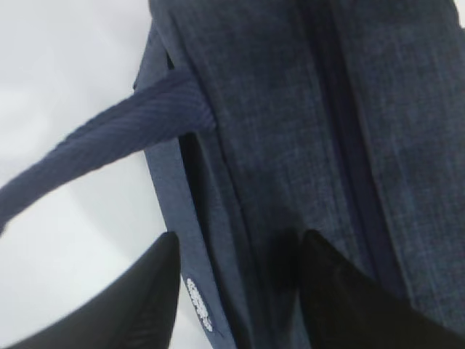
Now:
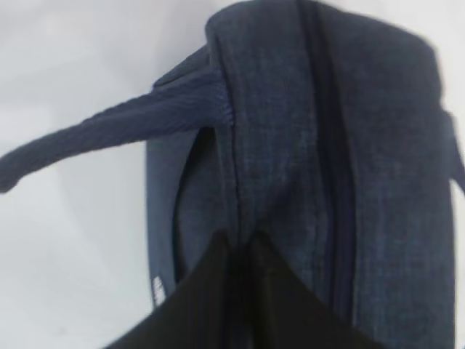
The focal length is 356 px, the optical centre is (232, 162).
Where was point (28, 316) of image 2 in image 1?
out of view
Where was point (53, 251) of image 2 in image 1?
out of view
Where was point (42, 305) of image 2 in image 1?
out of view
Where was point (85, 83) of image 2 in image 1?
[15, 62]
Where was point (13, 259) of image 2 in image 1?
out of view
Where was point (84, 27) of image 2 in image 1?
out of view
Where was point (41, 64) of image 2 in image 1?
out of view
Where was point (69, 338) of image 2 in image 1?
out of view
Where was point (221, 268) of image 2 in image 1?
on the gripper
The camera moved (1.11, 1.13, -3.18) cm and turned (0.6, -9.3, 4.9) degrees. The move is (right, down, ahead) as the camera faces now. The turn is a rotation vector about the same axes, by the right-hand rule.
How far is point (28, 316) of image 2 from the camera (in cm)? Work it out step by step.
Match in image 1: out of view, so can't triangulate
Depth by eye ≈ 31.8 cm
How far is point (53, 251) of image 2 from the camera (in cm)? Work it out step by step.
Match in image 1: out of view, so can't triangulate
Depth by eye ≈ 31.8 cm
